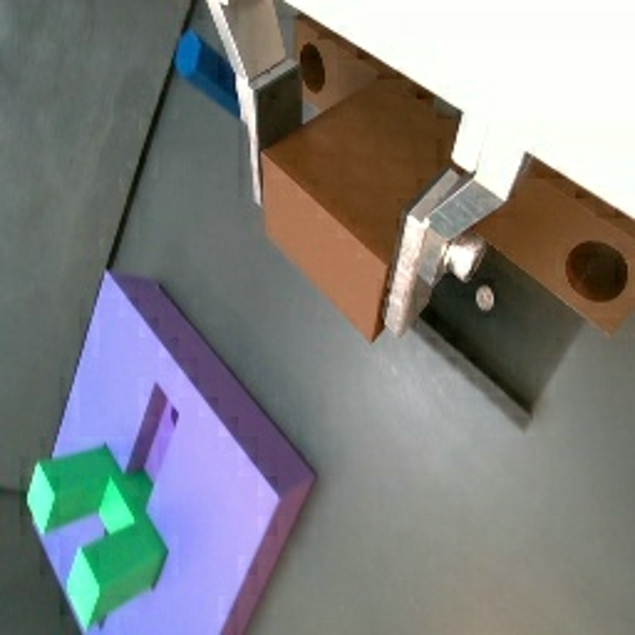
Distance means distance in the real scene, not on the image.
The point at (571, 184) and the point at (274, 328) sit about 8.8 in from each other.
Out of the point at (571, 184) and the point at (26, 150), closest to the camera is the point at (571, 184).
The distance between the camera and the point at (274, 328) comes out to 12.8 in.
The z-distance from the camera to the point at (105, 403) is 13.8 in.
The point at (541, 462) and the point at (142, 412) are 11.6 in apart.
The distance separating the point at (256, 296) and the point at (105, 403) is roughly 6.2 in.
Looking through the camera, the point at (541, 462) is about 9.0 in away.
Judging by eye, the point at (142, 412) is 12.8 in from the camera.
